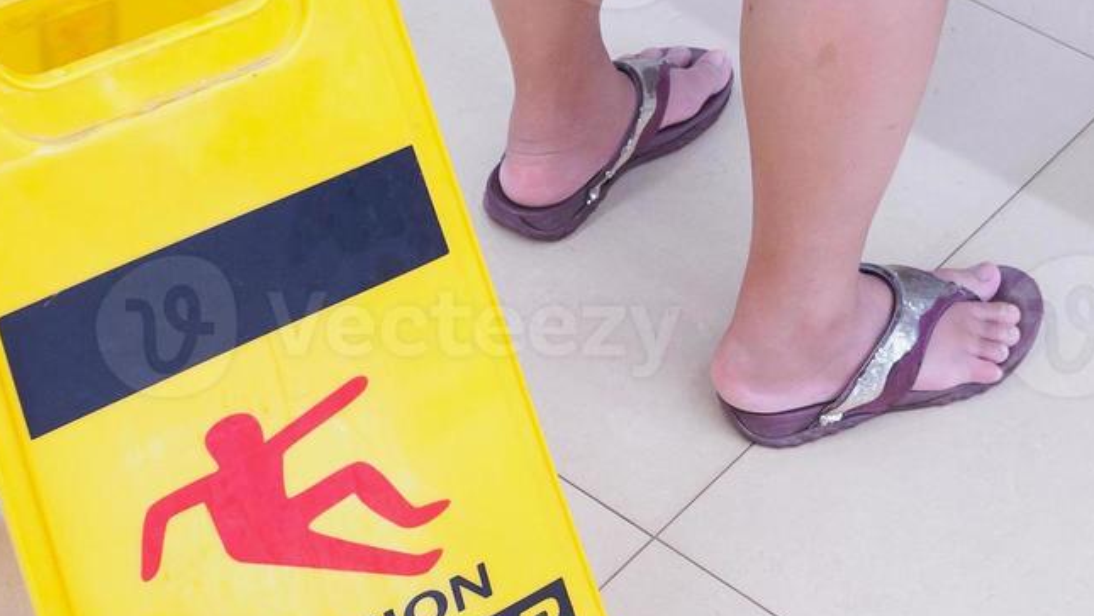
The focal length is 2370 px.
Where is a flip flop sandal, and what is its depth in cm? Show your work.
Pixel: (898, 360)
Edge pixels: (753, 440), (1035, 280)
Apparent size = √((1035 − 753)² + (440 − 280)²) = 324 px
True size ≈ 21.2 cm
Distance = focal length × true size / apparent size = 2370 × 21.2 / 324 = 155.1 cm
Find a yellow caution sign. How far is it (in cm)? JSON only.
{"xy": [224, 394], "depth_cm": 119.1}
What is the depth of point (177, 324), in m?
1.177
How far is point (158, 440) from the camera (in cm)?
117.8
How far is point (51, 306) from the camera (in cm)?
114.7
